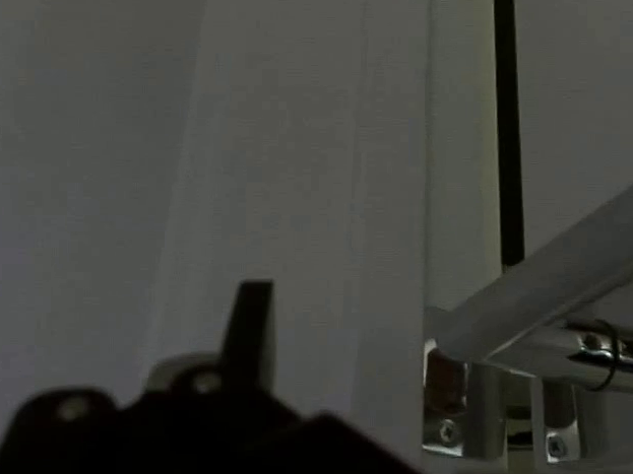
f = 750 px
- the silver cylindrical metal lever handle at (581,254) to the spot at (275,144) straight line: 15.0 cm
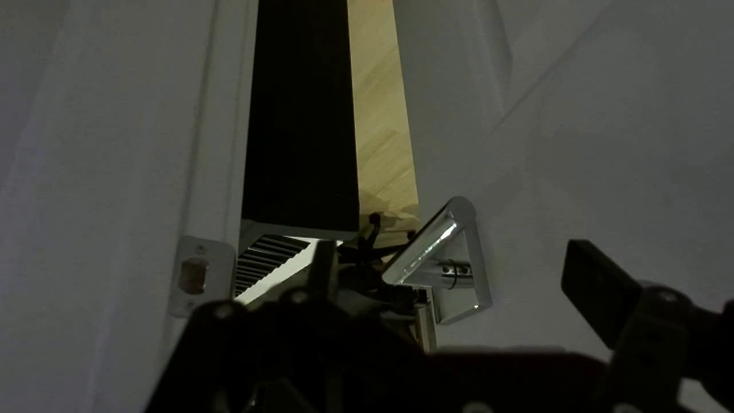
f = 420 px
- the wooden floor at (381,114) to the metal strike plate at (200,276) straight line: 148.4 cm
